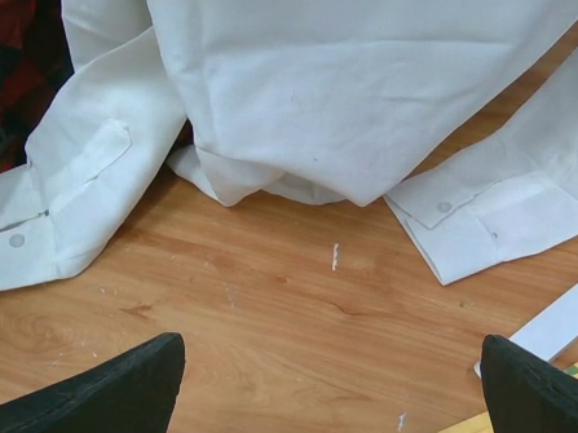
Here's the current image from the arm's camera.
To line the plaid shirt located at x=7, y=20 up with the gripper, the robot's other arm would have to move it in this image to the right.
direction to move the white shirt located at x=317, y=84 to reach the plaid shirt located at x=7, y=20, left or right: left
